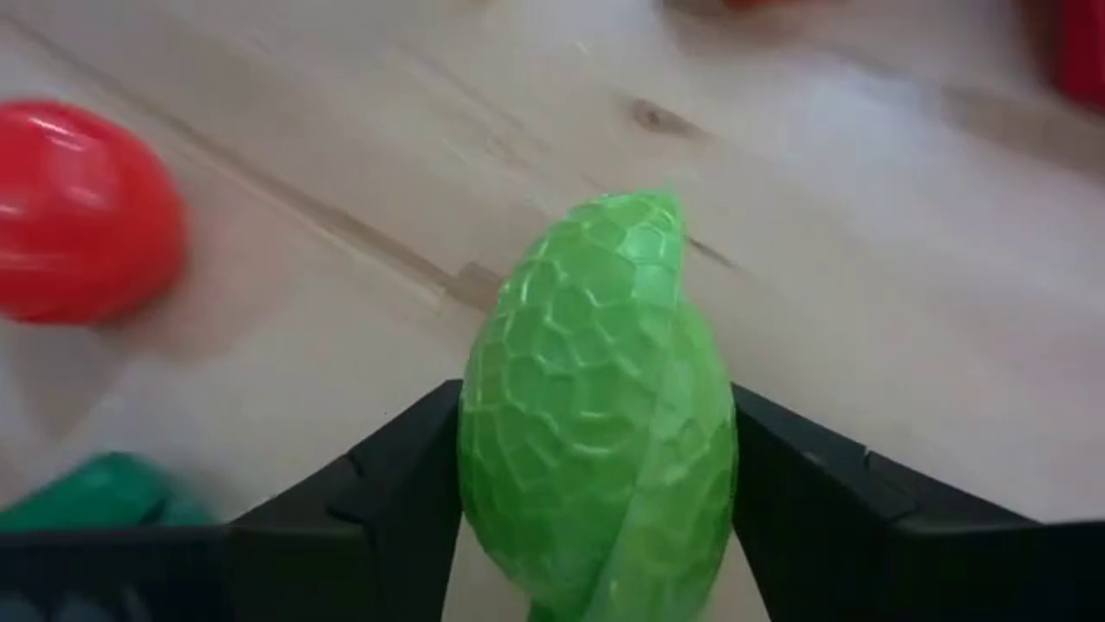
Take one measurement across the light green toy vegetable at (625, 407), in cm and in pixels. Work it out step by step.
Physical size ≈ 4.2 cm
Endpoints: (461, 407), (732, 407)
Size in pixels = 732 - 461 = 271 px
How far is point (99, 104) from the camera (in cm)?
18.3
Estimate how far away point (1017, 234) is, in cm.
13.6
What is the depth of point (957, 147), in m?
0.144
